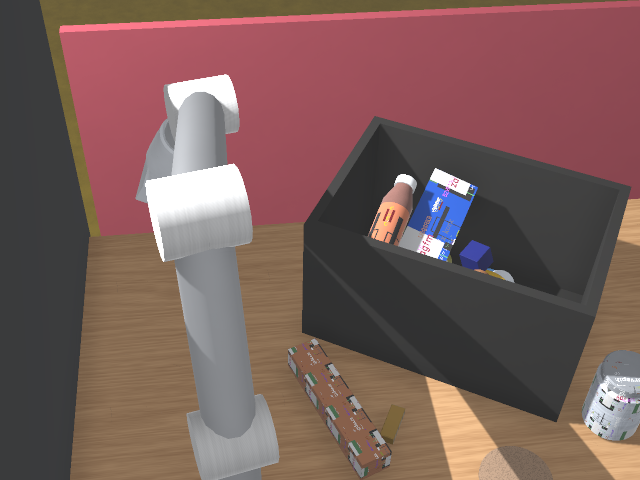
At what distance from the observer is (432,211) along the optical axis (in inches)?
49.38

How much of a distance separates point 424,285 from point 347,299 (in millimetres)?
127

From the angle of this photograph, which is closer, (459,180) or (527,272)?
(459,180)

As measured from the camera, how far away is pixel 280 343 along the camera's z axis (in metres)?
1.298

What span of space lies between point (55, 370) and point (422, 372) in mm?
499

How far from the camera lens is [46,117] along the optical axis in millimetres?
1151

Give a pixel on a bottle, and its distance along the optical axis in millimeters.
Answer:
(394, 211), 1205 millimeters

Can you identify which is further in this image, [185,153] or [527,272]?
[527,272]

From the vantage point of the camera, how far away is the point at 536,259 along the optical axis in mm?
1368

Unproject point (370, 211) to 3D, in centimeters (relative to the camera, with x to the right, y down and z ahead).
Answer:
(8.1, -4.6, 143.2)

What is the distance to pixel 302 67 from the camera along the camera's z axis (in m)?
1.521

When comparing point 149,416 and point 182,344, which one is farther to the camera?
point 182,344

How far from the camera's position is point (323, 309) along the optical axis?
4.127 feet

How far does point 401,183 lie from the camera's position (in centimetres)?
124.1

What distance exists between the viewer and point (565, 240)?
132.1 centimetres

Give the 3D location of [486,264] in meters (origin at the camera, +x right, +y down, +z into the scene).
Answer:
(0.228, 0.034, 1.218)

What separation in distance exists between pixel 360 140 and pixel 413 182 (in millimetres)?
106

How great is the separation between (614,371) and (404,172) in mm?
430
